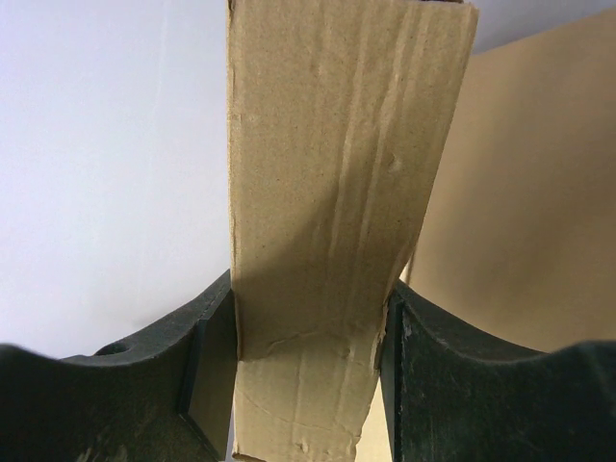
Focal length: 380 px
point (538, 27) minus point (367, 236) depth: 13 centimetres
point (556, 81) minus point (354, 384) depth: 5 centimetres
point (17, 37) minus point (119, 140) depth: -7 centimetres
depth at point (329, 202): 10 centimetres
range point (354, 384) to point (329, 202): 7 centimetres
